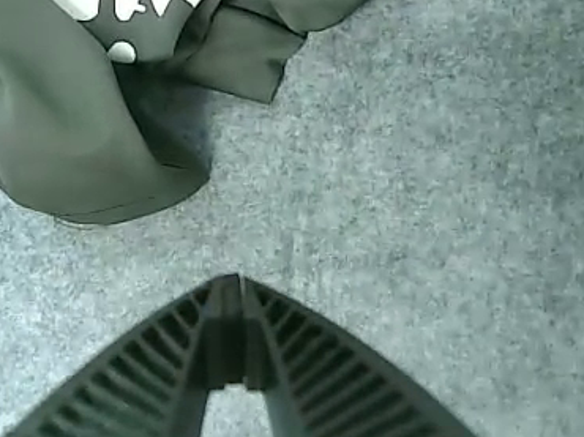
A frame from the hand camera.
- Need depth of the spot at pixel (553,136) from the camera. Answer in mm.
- about 269 mm
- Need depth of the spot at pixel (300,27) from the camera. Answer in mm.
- about 272 mm
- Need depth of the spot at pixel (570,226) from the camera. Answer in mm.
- about 269 mm
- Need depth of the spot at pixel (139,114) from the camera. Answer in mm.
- about 285 mm
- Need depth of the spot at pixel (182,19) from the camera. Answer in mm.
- about 251 mm
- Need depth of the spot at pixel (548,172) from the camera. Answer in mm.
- about 269 mm
